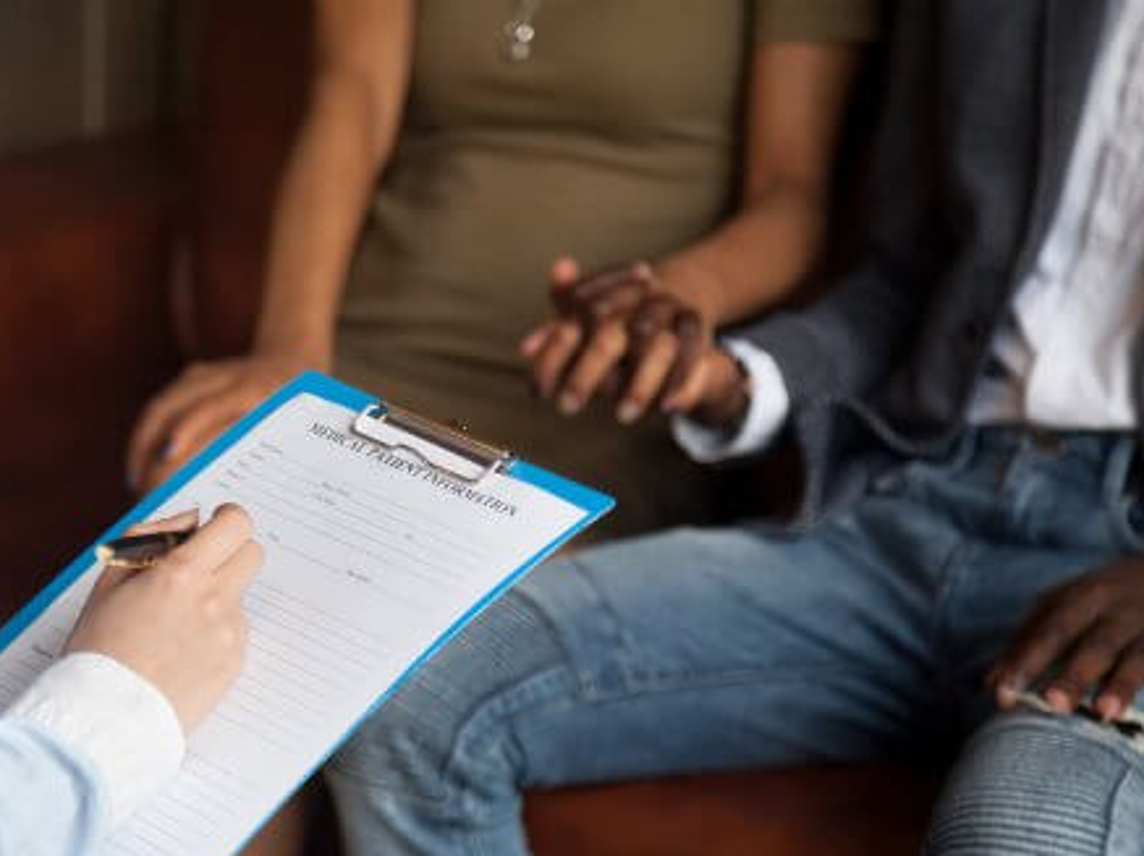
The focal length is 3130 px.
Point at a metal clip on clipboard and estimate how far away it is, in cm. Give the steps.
Pixel: (433, 443)
Edge pixels: (357, 414), (506, 469)
Span in the image = √((506 - 357)² + (469 - 414)²) = 159 px
Actual span ≈ 6.7 cm
Distance from the camera = focal length · actual span / span in the image = 3130 · 6.7 / 159 = 131.9 cm
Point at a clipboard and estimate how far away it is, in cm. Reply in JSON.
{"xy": [393, 451], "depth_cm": 131.6}
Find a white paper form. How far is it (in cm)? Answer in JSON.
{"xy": [299, 660], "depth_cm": 124.3}
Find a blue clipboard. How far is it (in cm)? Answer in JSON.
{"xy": [153, 503], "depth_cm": 133.2}
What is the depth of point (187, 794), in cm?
121.3
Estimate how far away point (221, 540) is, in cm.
123.6
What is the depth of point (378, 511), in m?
1.294
